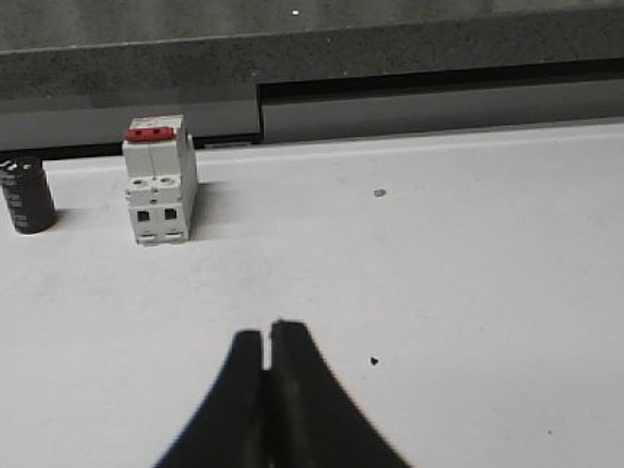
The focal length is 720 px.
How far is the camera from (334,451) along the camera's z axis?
0.260 feet

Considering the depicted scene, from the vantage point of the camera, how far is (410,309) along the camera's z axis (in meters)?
0.40

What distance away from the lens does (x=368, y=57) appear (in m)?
0.53

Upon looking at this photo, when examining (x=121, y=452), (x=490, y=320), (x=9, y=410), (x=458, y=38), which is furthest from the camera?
(x=458, y=38)

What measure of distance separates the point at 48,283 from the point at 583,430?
306 mm

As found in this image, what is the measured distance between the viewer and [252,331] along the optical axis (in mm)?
115

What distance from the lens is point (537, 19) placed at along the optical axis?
521 mm

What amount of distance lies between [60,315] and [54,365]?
43 mm

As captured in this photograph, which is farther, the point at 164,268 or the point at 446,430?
the point at 164,268

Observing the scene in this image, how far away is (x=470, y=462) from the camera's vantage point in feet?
1.03

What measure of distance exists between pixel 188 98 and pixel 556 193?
28.2cm

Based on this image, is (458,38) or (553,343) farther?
(458,38)

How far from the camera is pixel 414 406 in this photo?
1.123ft

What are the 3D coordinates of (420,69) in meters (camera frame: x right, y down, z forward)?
(0.081, -0.124, 0.539)

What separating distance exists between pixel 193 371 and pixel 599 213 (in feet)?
0.91

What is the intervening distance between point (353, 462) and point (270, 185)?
45.3 centimetres

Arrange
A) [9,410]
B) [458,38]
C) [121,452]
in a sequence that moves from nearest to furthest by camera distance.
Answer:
[121,452] < [9,410] < [458,38]

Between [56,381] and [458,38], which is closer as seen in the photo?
[56,381]

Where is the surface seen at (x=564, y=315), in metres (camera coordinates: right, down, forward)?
(0.132, 0.042, 0.391)

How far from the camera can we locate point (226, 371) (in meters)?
0.10

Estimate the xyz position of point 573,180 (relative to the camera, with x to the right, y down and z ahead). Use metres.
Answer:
(0.180, -0.038, 0.509)

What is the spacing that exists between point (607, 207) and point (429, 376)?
7.82 inches

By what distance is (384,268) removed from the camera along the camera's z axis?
432mm
